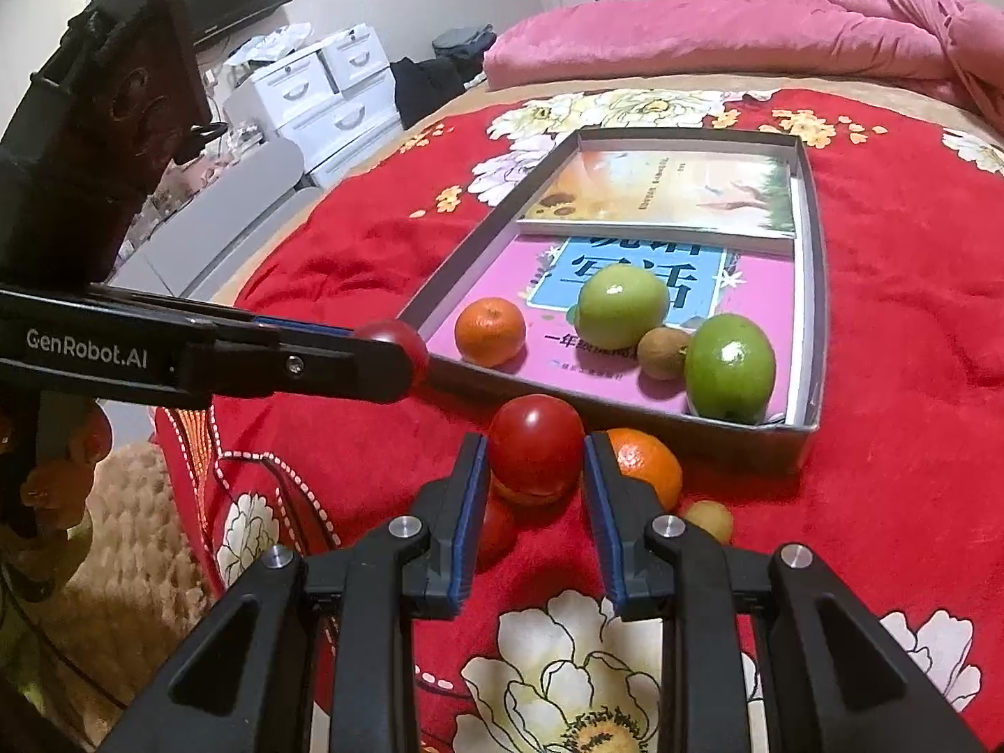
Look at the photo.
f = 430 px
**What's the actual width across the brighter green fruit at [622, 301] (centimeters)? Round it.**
4

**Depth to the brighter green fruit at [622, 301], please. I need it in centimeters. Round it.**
20

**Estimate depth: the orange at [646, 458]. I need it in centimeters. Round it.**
15

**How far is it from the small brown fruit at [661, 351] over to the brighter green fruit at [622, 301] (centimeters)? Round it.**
3

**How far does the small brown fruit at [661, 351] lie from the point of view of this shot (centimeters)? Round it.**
19

